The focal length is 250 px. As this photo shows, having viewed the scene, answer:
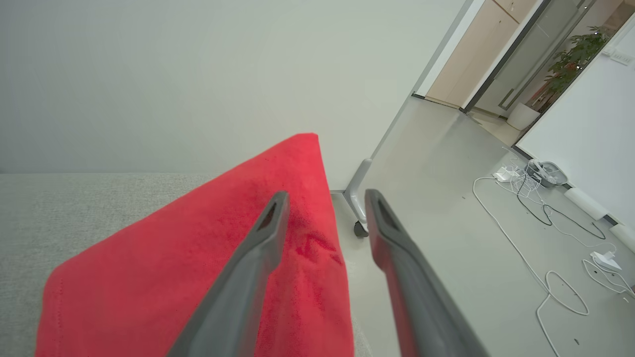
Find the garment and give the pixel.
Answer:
[198,258]

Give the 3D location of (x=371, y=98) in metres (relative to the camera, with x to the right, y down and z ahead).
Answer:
(0.167, -0.227, 0.718)

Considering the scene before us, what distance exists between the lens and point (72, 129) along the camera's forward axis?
477mm

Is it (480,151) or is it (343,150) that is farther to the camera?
(480,151)

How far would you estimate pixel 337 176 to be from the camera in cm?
90.5

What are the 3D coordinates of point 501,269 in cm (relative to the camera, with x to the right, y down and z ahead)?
(89.4, 45.2, 113.9)

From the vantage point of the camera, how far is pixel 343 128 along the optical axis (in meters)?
0.756

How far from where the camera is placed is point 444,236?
1187 millimetres

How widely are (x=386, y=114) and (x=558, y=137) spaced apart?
124.23 inches

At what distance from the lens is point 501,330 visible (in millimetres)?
864

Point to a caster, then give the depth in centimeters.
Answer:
(360, 229), 85.4 centimeters

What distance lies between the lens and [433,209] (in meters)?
1.344

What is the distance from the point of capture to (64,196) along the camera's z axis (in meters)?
0.256

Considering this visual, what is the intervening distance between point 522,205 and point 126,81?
235.8 centimetres

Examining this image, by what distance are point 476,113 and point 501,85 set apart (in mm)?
681

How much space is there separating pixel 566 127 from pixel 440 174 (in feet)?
7.164

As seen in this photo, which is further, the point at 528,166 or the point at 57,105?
the point at 528,166

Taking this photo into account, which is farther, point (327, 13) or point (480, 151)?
point (480, 151)

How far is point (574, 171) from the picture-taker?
239.5 centimetres
